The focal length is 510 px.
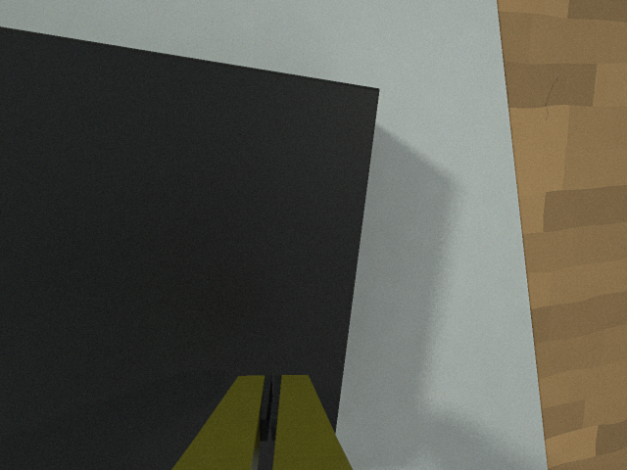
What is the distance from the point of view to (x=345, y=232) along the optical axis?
0.144m

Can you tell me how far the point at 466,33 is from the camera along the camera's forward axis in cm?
18.0

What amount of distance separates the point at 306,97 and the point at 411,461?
0.511 ft

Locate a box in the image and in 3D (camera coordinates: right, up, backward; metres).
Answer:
[167,245], at (-0.037, -0.003, -0.128)

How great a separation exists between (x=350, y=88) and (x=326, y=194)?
0.094 feet

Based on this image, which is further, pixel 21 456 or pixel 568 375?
pixel 568 375

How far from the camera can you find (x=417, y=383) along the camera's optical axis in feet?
0.666

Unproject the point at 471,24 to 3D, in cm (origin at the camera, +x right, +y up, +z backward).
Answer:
(5.6, 7.4, -18.0)

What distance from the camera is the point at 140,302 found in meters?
0.129

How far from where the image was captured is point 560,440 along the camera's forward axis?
23.8 cm

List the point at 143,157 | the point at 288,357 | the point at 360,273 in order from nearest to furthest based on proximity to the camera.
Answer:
1. the point at 143,157
2. the point at 288,357
3. the point at 360,273

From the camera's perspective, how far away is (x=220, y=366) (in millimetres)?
139

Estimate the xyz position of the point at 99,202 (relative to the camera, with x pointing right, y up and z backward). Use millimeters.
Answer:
(-51, 8, -121)

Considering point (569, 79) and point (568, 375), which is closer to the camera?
point (569, 79)

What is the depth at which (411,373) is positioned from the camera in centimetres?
20.1

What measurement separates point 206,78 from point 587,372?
213 mm

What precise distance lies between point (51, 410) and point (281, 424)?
61 millimetres

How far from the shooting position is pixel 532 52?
19.2 cm
